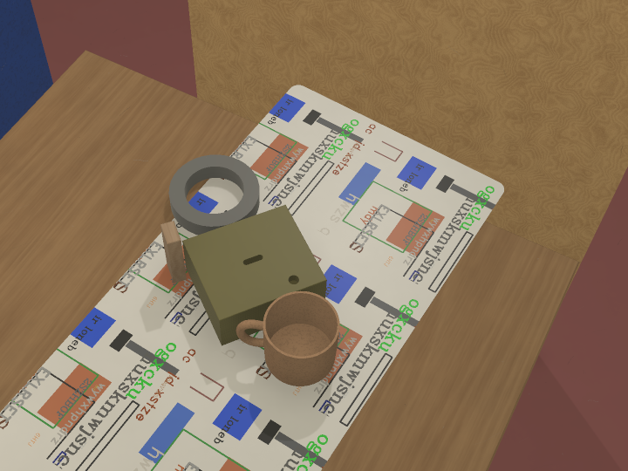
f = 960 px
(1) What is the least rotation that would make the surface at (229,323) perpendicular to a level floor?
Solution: Approximately 0 deg.
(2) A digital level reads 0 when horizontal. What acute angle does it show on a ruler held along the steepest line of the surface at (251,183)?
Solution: Approximately 0 deg.
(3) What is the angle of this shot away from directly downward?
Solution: Approximately 35 deg.
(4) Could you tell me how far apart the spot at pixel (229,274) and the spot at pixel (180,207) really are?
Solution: Approximately 0.144 m.
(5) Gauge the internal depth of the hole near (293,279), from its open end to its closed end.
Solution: Approximately 0.011 m.
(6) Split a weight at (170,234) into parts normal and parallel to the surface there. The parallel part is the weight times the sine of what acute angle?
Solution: Approximately 1 deg.
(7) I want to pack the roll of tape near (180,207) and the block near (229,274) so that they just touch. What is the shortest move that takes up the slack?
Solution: Approximately 0.024 m.
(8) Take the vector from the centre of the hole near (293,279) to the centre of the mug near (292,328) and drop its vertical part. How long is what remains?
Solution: Approximately 0.065 m.
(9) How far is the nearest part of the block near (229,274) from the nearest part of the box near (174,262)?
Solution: Approximately 0.004 m.
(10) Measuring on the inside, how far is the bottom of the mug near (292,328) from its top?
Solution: Approximately 0.068 m.
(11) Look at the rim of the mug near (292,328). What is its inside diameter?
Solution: Approximately 0.080 m.
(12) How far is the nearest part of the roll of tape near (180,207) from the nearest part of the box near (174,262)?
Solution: Approximately 0.043 m.
